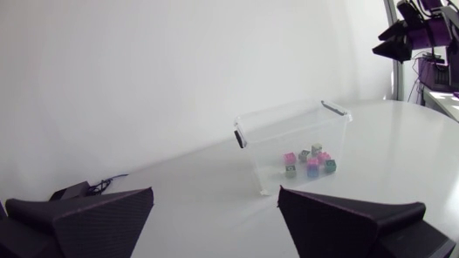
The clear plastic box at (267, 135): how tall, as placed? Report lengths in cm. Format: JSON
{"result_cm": 17.9}
